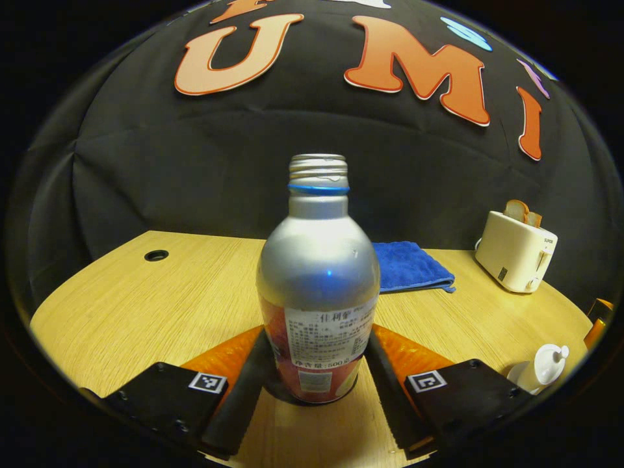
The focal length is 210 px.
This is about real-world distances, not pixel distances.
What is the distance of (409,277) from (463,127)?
0.39 meters

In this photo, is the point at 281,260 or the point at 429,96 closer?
the point at 281,260

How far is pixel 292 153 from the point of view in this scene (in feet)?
1.14

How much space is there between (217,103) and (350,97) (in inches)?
9.53

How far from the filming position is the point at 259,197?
386 millimetres

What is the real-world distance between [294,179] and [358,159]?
0.31m

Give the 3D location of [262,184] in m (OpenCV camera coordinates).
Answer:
(-0.092, -0.105, 0.373)

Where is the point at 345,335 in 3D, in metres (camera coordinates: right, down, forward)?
(0.015, 0.051, 0.081)

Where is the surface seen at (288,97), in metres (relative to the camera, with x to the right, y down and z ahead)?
(-0.042, -0.276, 0.292)

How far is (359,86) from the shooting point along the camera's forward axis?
28.0 cm

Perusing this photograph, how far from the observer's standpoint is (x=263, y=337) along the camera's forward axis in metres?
0.11

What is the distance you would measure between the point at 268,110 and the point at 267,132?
0.05 metres

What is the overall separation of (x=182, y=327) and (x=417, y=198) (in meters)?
0.47

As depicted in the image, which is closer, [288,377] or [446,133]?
[288,377]

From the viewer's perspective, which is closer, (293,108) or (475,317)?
(475,317)

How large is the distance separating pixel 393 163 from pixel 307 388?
40.3 centimetres

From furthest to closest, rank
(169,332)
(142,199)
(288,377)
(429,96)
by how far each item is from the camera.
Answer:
(142,199), (429,96), (169,332), (288,377)

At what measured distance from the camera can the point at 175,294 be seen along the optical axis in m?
0.23

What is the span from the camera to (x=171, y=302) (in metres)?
0.21

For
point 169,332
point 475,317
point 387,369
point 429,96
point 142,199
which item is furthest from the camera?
point 142,199

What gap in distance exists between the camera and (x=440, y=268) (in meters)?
0.31

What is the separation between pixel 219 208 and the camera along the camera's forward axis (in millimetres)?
388

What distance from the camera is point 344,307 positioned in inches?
2.95
